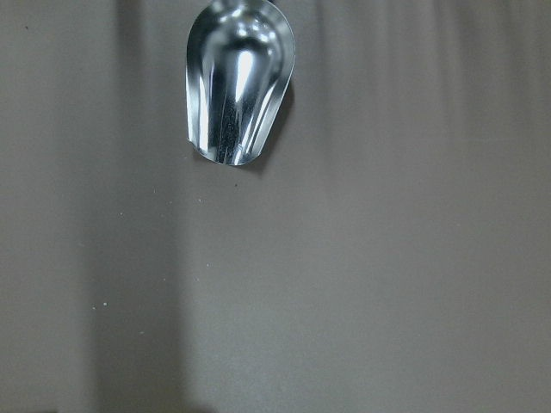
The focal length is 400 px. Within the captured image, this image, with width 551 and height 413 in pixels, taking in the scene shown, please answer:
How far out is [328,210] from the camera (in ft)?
1.287

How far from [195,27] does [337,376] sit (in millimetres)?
351

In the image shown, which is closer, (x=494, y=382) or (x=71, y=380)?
(x=71, y=380)

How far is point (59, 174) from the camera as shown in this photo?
0.378m

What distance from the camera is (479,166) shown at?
0.403 meters

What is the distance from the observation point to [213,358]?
1.247 feet

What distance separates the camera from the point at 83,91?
382 millimetres

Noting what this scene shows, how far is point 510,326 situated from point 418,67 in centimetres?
27.7

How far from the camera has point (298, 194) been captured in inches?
15.39

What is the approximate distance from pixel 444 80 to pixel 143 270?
0.353 m

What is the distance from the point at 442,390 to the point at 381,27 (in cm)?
36.7

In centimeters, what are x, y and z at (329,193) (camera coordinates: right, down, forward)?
(5.2, -1.2, 39.3)

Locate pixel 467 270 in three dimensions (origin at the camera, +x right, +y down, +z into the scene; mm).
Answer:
(191, 65, 398)

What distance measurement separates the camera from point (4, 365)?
368 millimetres

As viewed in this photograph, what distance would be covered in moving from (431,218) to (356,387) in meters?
0.181

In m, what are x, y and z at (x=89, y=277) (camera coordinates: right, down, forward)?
(-0.177, 0.068, 0.376)

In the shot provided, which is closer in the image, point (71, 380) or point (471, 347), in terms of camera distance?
point (71, 380)

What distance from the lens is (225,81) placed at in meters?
0.366

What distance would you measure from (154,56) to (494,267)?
397 millimetres

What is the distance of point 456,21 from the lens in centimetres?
40.7
